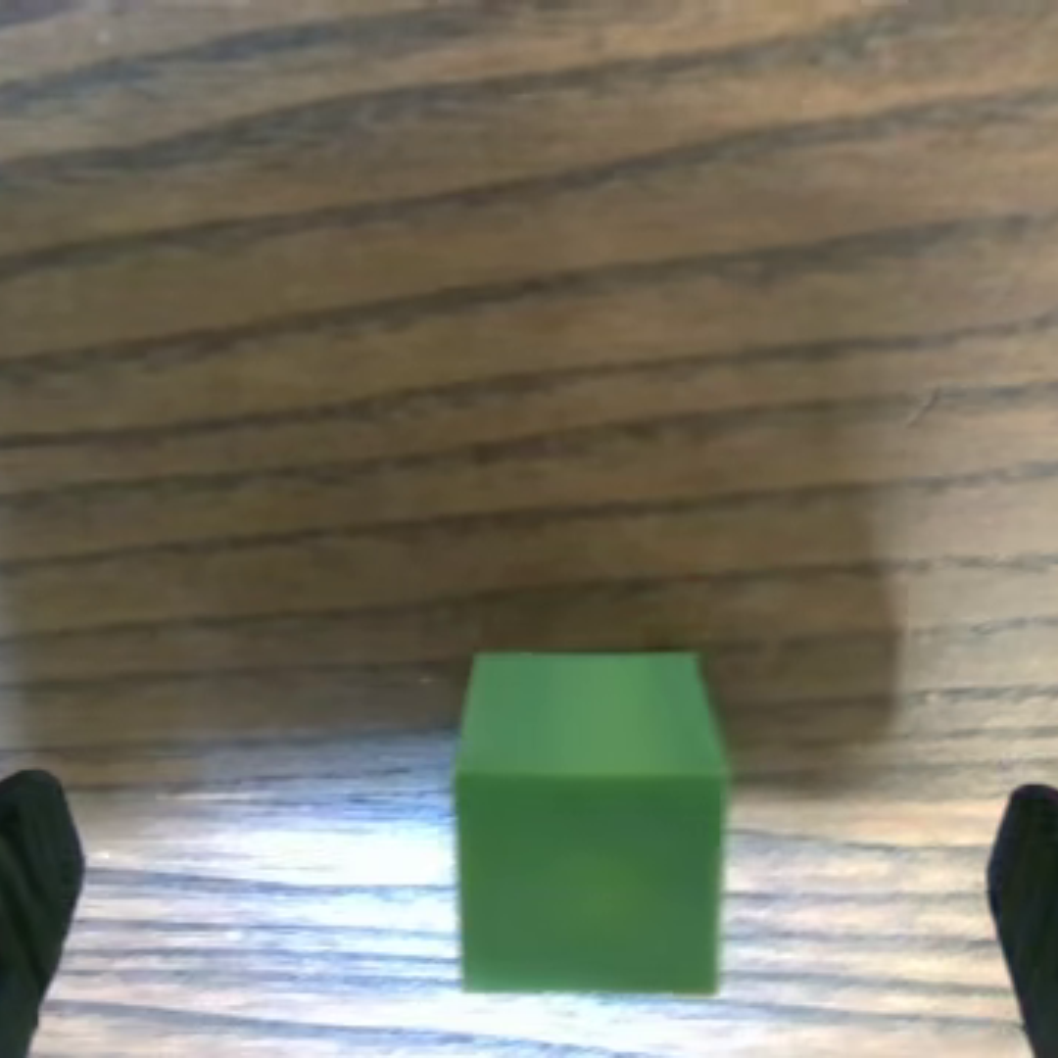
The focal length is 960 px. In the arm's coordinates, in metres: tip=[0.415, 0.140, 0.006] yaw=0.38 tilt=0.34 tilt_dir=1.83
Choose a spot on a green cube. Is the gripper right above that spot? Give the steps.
Green cube: pixel (592, 818)
Spot straight below the gripper: (537, 824)
Offset right in the picture ≈ 0.005 m
Offset up in the picture ≈ 0.005 m
Picture right, in the arm's axes = (cos(yaw), sin(yaw)) = (cos(0.38), sin(0.38)) = (0.929, 0.371)
Picture up, in the arm's axes = (-sin(yaw), cos(yaw)) = (-0.371, 0.929)
Move = offset right × picture right + offset up × picture up = 0.005 × (0.929, 0.371) + 0.005 × (-0.371, 0.929) = (0.003, 0.007) m
Target = tip + move = (0.415, 0.140) + (0.003, 0.007) = (0.418, 0.147) m
Length of the move = √(0.003² + 0.007²) = 0.008 m
Lined up (within 0.02 m)? 0.008 < 0.02, so yes
